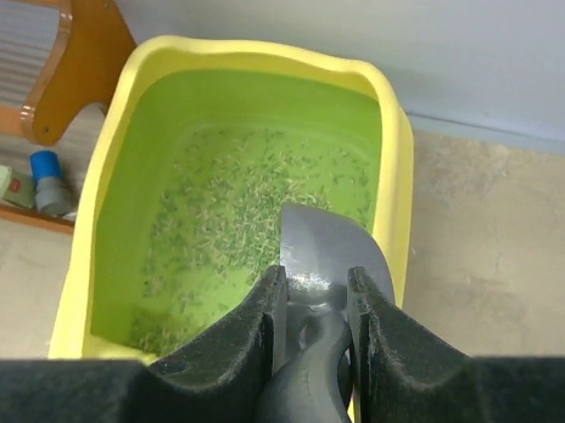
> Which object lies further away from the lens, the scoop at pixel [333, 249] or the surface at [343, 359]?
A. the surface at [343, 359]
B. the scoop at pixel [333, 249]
B. the scoop at pixel [333, 249]
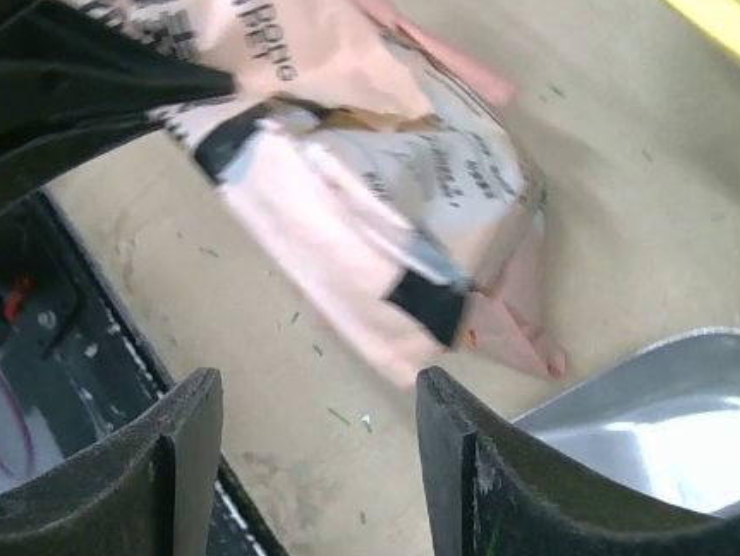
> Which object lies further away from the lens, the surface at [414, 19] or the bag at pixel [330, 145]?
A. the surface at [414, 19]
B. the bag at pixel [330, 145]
A. the surface at [414, 19]
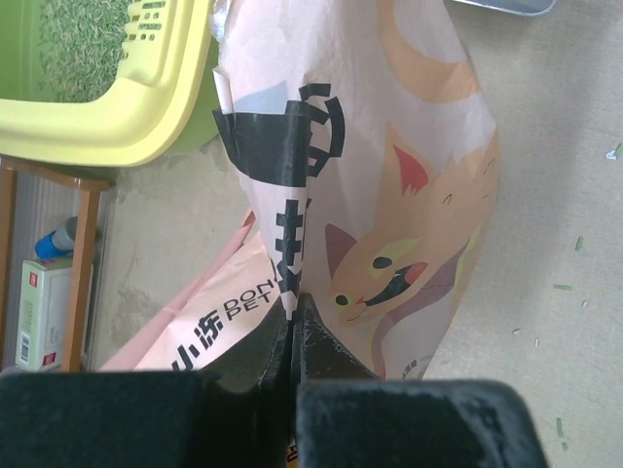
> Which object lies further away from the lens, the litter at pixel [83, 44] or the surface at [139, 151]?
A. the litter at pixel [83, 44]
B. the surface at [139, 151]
A. the litter at pixel [83, 44]
